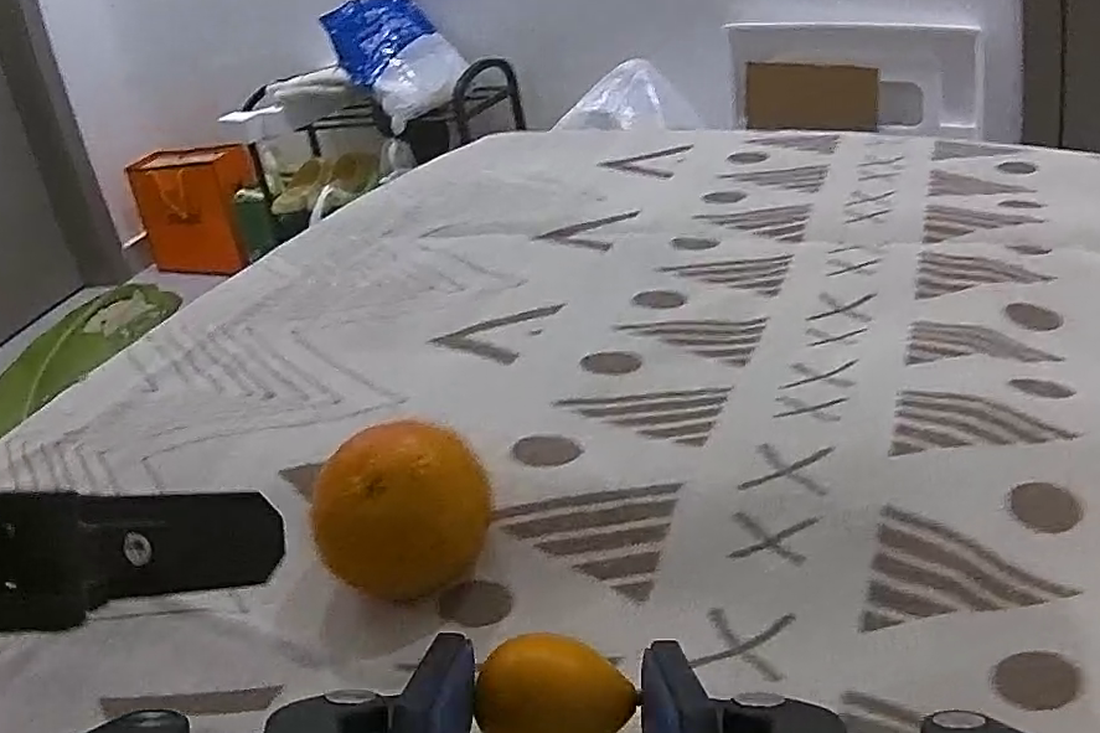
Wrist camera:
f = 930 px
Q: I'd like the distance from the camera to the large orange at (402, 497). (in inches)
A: 8.1 in
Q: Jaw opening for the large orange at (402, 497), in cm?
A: 4.2 cm
